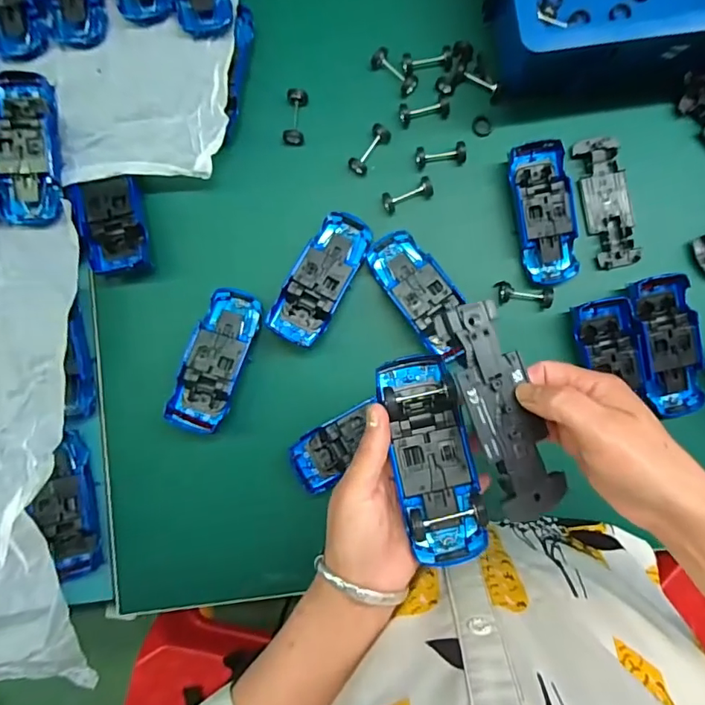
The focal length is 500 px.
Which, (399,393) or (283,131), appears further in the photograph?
(283,131)

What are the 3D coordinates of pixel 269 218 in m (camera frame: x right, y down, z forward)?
(-0.084, -0.138, 0.514)

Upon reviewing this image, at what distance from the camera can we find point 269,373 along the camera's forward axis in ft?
1.625

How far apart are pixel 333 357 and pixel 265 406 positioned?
8.3 centimetres

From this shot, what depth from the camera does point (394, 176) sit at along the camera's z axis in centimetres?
49.0

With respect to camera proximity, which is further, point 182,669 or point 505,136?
point 182,669

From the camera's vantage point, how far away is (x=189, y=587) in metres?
0.520

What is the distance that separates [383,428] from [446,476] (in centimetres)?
5.4

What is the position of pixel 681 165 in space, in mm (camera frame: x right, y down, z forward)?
(338, -192, 489)

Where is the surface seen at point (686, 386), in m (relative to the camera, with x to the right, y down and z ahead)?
(0.318, 0.032, 0.463)

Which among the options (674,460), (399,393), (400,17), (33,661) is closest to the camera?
(674,460)

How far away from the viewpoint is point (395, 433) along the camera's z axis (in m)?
0.334

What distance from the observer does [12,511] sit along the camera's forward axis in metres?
0.449

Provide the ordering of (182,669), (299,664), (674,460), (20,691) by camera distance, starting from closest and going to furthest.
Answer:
(674,460) < (299,664) < (182,669) < (20,691)

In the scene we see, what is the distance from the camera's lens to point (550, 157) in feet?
1.520

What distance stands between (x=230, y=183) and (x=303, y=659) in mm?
411

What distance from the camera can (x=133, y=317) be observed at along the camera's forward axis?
51.1cm

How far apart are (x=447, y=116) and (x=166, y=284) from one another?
1.086 ft

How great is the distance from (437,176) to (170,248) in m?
0.278

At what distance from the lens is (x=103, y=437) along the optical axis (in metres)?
0.505

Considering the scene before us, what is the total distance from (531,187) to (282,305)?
0.853ft

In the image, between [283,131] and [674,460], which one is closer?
[674,460]

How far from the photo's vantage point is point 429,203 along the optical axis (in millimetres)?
496
